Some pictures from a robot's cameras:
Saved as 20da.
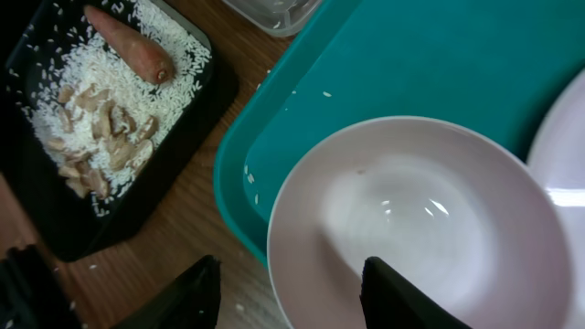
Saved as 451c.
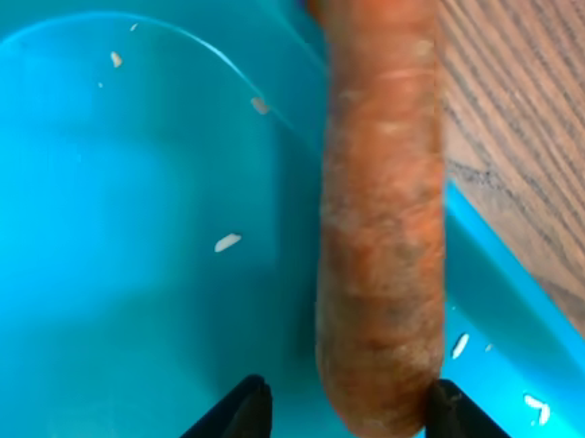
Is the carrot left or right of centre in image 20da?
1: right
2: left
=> 2
